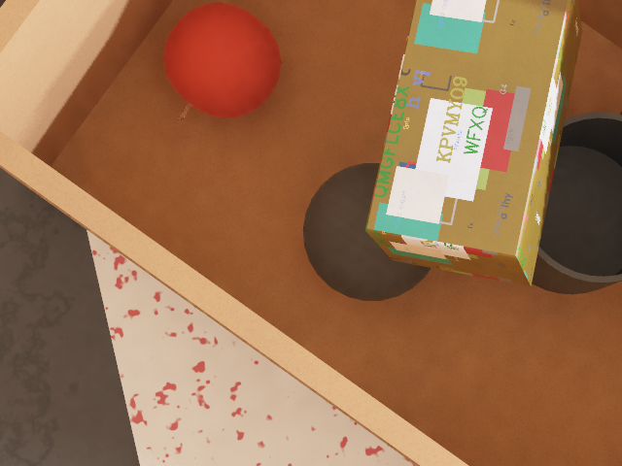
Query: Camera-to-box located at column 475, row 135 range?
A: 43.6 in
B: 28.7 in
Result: B
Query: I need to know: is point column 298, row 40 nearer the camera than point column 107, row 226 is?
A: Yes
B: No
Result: B
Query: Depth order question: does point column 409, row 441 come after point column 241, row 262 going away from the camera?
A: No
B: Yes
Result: A
